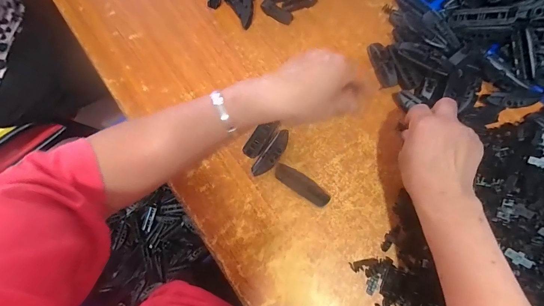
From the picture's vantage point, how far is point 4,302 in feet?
0.53

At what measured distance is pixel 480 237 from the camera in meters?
0.26

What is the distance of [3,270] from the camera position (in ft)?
0.55

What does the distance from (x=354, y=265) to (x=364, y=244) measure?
2.7 cm

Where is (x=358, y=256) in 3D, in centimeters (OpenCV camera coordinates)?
(10.3, 12.3, 35.5)

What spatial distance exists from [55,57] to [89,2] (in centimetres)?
19.7

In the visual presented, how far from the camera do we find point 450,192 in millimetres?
284

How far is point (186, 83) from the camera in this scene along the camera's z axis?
1.382ft

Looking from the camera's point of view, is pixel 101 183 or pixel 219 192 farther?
pixel 219 192

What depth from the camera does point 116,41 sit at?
443 millimetres

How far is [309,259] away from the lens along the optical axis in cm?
35.5

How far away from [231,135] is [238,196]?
0.336 ft

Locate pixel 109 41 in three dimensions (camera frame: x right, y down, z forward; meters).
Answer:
(-0.243, -0.166, 0.442)

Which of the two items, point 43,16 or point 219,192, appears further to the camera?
point 43,16

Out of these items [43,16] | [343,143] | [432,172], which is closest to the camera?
[432,172]

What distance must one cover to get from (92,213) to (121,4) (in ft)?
1.21

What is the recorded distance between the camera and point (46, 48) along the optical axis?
582mm

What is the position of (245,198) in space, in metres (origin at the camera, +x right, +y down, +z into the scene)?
(-0.034, 0.058, 0.378)

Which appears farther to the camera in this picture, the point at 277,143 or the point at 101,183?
the point at 277,143

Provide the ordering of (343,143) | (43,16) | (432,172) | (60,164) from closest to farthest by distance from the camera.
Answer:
(60,164)
(432,172)
(343,143)
(43,16)

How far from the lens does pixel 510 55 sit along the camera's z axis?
0.39m

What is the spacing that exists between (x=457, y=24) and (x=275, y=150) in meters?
0.30

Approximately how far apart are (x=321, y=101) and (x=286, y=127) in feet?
0.35
